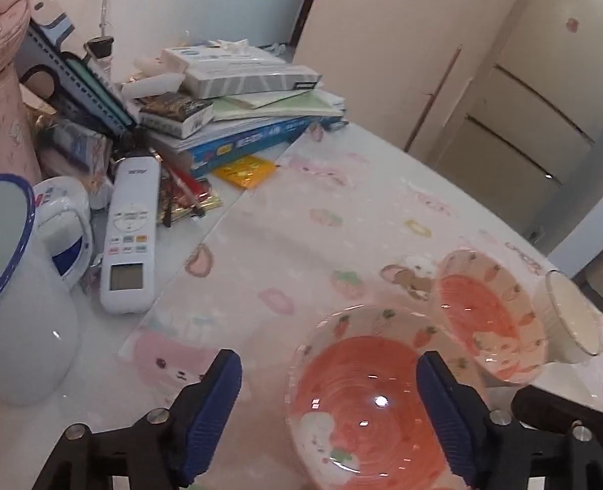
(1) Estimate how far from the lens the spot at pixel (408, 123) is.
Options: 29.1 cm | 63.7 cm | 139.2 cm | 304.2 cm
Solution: 139.2 cm
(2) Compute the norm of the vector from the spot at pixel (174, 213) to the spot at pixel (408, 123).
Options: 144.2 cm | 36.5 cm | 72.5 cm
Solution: 144.2 cm
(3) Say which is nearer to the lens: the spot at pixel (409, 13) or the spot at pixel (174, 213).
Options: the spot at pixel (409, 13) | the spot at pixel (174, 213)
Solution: the spot at pixel (174, 213)
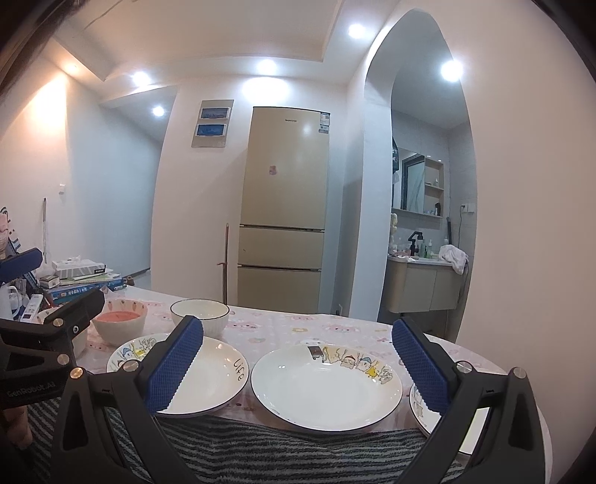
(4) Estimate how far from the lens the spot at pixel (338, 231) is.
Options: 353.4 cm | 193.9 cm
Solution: 193.9 cm
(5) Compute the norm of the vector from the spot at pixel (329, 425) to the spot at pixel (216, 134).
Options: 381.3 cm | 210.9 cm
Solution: 210.9 cm
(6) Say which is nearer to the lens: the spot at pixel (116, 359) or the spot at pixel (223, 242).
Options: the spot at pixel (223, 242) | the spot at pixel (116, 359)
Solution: the spot at pixel (116, 359)
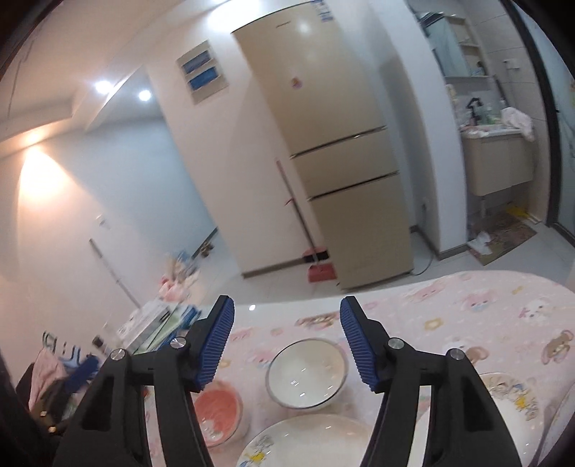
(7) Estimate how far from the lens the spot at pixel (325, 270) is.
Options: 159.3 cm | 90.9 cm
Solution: 159.3 cm
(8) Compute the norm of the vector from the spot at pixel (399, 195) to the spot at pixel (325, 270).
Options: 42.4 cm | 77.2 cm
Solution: 77.2 cm
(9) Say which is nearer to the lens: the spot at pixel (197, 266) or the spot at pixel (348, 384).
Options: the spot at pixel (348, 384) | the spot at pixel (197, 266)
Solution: the spot at pixel (348, 384)
